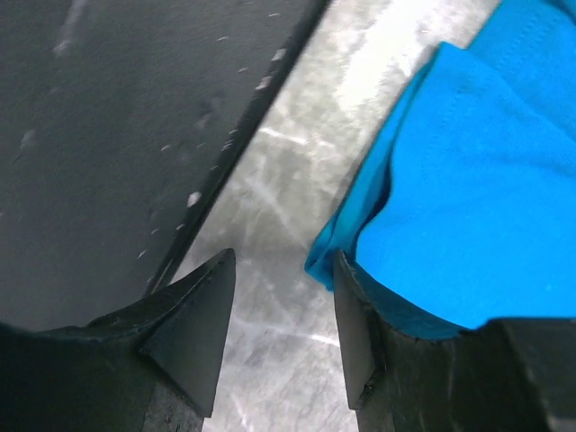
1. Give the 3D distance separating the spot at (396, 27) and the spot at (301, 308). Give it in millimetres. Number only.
124
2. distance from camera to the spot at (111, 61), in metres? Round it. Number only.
0.12
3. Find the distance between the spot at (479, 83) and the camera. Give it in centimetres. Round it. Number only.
13
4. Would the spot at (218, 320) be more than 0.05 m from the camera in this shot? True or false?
True.
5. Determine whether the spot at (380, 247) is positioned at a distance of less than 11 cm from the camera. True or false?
False.
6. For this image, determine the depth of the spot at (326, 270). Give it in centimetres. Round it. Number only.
16
